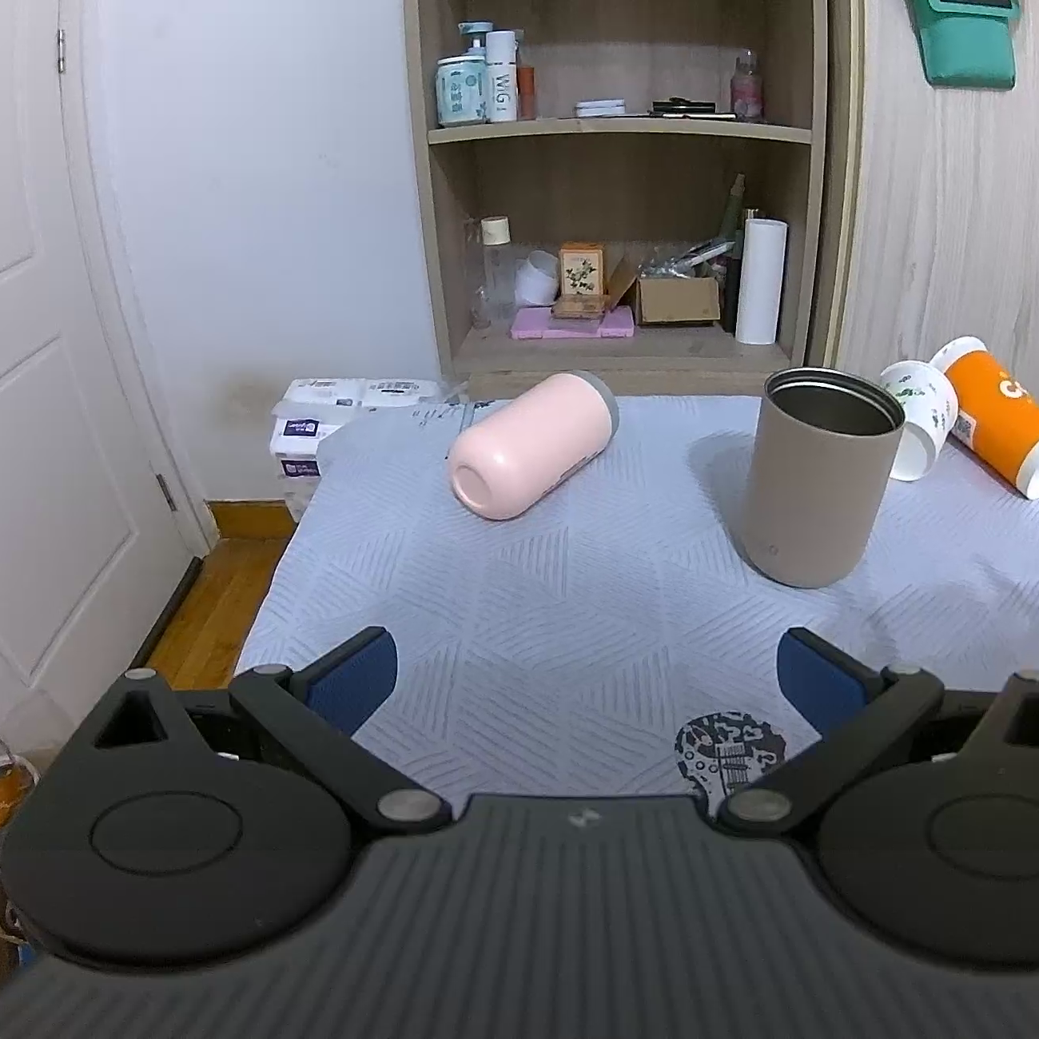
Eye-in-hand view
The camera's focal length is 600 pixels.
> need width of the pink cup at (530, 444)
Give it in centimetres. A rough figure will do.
6 cm
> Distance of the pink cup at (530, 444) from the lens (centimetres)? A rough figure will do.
35 cm
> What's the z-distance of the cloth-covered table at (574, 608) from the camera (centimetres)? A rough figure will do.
31 cm
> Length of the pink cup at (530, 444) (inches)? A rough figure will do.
5 in
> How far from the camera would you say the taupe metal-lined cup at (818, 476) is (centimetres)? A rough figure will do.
27 cm
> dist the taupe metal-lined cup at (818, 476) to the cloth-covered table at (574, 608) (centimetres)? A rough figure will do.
14 cm
